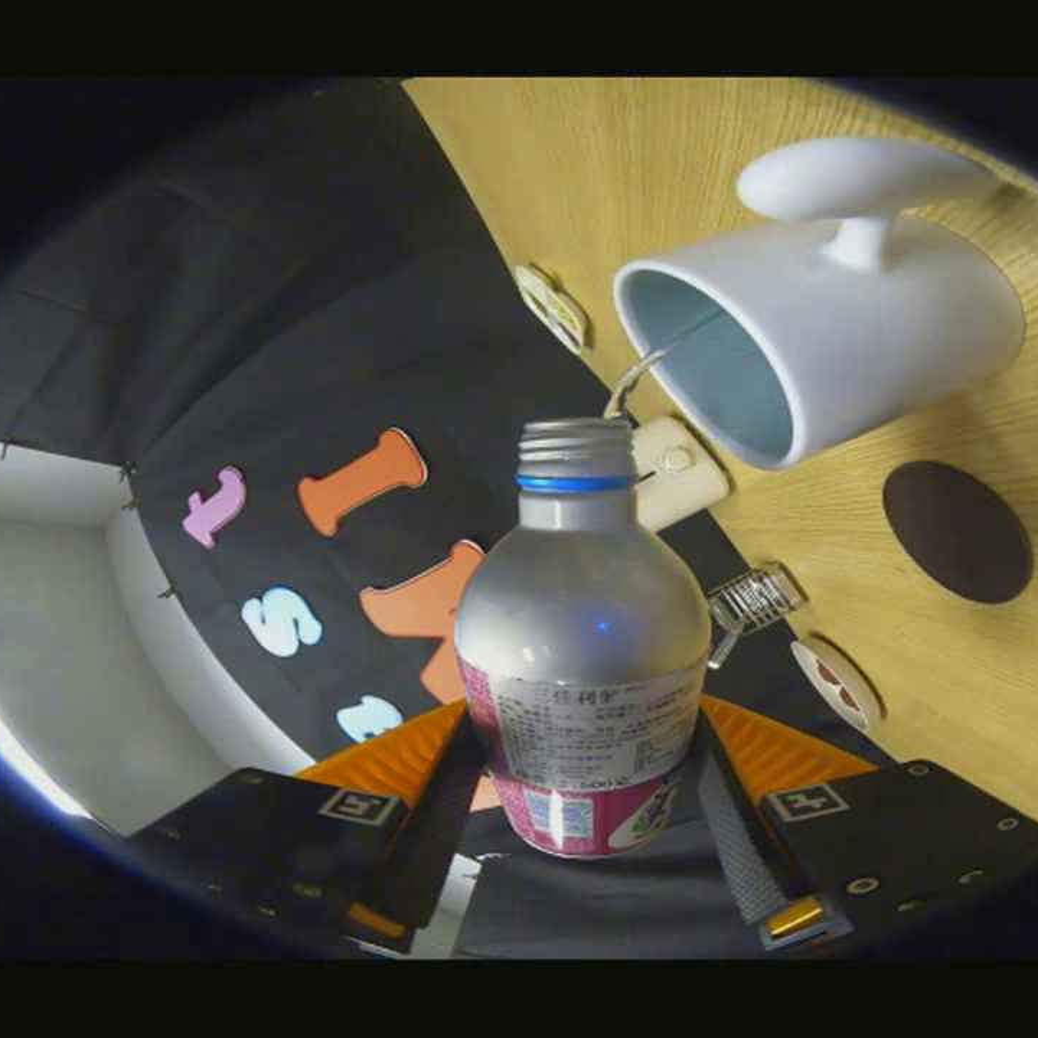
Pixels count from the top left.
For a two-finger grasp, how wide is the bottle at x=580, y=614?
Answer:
2.3 inches
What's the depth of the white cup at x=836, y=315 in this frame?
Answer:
2.9 inches
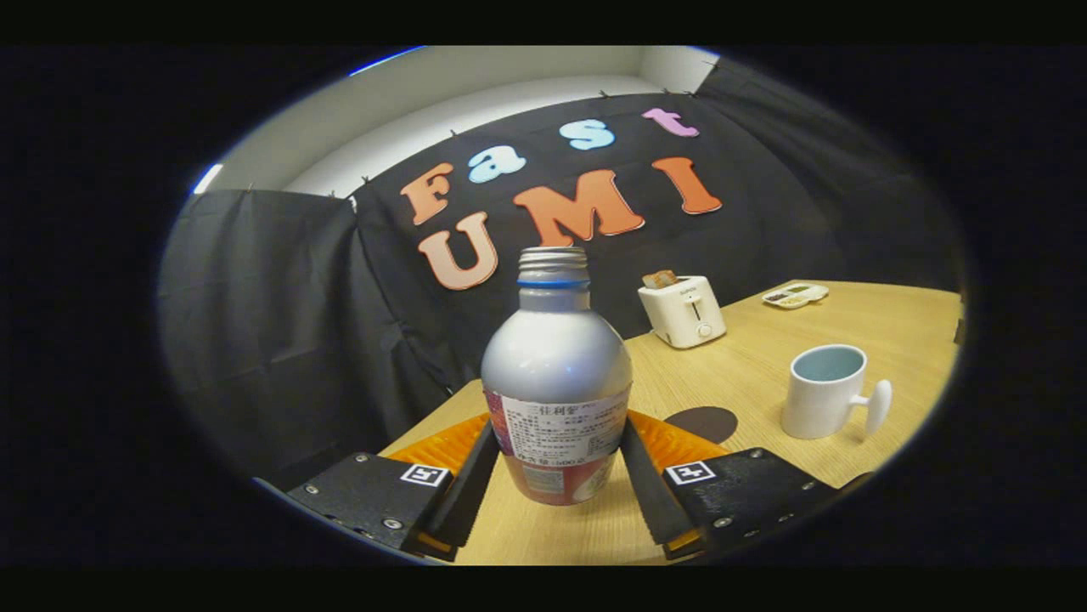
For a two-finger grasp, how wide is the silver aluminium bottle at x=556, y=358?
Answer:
2.3 inches
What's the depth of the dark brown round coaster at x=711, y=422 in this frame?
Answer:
9.7 inches
